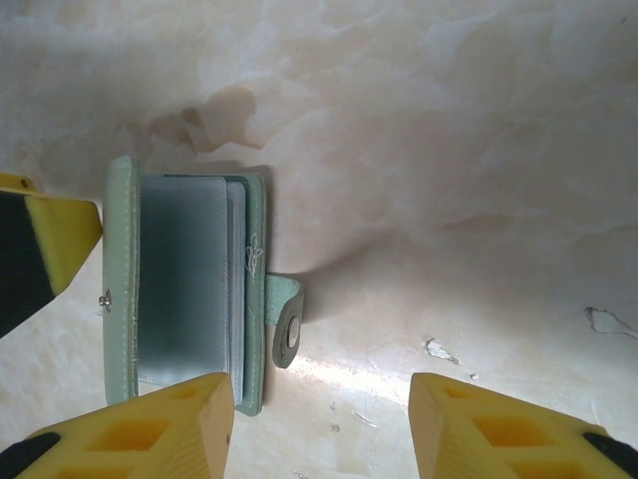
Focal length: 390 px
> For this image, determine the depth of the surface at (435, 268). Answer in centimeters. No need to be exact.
14
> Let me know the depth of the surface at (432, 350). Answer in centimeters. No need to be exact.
14
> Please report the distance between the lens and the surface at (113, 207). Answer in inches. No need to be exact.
5
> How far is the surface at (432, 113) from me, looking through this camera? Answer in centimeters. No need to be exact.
13
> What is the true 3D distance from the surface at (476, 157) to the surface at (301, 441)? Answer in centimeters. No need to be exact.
13
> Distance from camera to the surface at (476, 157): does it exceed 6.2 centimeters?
Yes.
